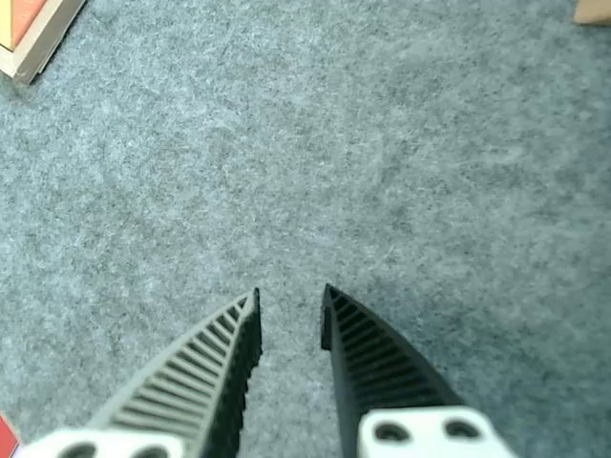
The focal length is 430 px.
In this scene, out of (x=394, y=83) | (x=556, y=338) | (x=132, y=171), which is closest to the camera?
(x=556, y=338)

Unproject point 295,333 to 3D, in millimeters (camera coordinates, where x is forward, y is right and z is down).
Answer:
(153, -3, 37)

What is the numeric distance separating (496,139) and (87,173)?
6.59 inches

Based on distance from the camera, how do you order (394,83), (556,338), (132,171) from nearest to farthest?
(556,338)
(394,83)
(132,171)

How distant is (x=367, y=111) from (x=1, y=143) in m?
0.177

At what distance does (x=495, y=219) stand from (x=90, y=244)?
0.160 m

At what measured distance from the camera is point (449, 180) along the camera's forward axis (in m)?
0.147

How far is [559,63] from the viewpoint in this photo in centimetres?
14.4

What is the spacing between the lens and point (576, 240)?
133mm

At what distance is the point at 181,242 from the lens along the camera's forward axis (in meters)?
0.173

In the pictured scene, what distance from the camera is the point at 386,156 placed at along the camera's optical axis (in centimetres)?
15.5

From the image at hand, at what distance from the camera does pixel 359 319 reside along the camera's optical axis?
0.373 feet

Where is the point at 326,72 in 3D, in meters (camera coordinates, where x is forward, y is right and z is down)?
(0.168, 0.008, -0.062)

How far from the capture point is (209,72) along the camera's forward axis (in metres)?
0.184

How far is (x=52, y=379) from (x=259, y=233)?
107 mm

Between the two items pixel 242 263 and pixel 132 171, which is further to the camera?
pixel 132 171

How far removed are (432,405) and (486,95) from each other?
0.111 meters

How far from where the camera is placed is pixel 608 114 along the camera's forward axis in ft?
0.448

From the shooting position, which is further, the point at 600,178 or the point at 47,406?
the point at 47,406

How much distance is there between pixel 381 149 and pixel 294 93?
43 millimetres

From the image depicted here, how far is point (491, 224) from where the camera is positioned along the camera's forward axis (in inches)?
5.53

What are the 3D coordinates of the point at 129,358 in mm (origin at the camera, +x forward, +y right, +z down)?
(171, -69, 50)

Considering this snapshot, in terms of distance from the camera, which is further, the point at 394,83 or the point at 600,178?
the point at 394,83
